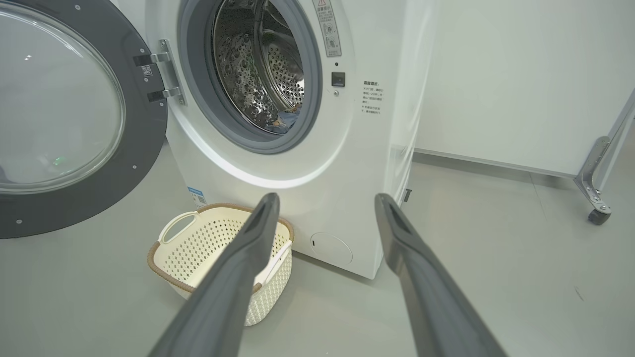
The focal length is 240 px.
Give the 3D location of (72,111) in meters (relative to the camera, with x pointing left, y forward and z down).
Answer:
(0.436, 0.419, -0.154)

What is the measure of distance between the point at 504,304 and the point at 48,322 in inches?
42.50

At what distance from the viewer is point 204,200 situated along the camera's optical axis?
0.74 m

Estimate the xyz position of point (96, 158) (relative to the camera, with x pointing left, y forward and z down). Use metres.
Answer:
(0.428, 0.465, -0.075)

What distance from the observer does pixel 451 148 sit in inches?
37.90

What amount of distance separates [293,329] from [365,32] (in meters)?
0.56

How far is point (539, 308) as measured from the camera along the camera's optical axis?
1.705ft

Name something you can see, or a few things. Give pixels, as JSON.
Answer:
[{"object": "wheeled frame leg", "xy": [597, 198]}]

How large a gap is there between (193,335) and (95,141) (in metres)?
0.58

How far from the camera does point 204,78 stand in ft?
1.65

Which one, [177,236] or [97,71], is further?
[177,236]

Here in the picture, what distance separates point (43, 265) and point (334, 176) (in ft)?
2.99

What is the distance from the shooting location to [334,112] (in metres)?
0.41

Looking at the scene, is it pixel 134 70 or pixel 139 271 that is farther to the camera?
pixel 139 271

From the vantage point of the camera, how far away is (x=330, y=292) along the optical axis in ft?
1.95

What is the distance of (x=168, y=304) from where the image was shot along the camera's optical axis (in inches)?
22.97

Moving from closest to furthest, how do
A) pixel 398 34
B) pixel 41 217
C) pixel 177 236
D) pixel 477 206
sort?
pixel 398 34
pixel 41 217
pixel 177 236
pixel 477 206

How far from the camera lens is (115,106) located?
46.9cm
